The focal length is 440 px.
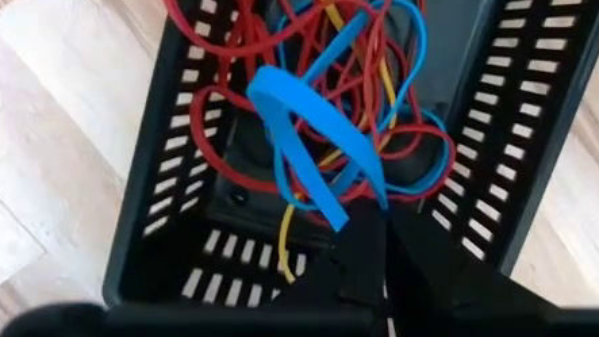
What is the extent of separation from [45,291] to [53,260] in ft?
0.05

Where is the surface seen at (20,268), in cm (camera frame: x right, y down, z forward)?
(-11.3, 4.0, 19.2)

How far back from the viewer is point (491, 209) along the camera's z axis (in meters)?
0.15

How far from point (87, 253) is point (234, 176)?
8.2 cm

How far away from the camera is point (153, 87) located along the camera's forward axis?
120mm

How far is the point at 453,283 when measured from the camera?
0.06 metres

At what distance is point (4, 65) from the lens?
173mm

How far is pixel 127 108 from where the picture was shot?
0.17 m

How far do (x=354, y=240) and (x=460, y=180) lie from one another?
93 mm

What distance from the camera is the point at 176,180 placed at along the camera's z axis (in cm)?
14.6

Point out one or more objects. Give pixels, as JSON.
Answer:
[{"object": "wide blue rubber band", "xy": [338, 200]}, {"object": "black mesh tray", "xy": [476, 99]}]

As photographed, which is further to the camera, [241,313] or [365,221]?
[365,221]

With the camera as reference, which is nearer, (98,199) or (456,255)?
(456,255)

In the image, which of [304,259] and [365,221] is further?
[304,259]

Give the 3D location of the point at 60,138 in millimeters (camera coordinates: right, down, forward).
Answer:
(-92, -12, 179)

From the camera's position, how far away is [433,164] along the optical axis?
170 mm

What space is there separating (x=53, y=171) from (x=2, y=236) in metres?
0.04

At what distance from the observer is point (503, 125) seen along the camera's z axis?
14.0 centimetres
